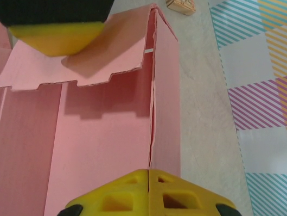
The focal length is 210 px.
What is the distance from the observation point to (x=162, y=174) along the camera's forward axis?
0.278 feet

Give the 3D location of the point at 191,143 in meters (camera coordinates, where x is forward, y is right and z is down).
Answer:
(0.300, 0.068, 0.049)

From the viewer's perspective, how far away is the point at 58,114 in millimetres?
173

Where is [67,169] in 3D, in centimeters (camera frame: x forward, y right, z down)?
(16.0, -5.7, 4.5)

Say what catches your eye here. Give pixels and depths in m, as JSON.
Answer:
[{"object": "upright side wall", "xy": [165, 106], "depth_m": 0.113}]

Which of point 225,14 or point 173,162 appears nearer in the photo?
point 173,162

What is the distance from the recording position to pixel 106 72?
0.329 feet

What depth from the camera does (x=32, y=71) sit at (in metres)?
0.12

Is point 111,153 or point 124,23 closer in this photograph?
point 124,23

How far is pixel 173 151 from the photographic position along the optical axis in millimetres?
119

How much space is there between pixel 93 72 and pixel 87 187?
0.09 m

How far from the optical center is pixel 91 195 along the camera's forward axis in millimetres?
70

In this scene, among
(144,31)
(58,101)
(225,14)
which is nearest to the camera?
(144,31)

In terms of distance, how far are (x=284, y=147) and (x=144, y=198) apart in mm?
405

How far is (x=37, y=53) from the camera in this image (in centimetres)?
12.6

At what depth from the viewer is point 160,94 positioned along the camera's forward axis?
109mm

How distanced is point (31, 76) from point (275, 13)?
0.41 m

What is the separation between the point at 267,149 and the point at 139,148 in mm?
357
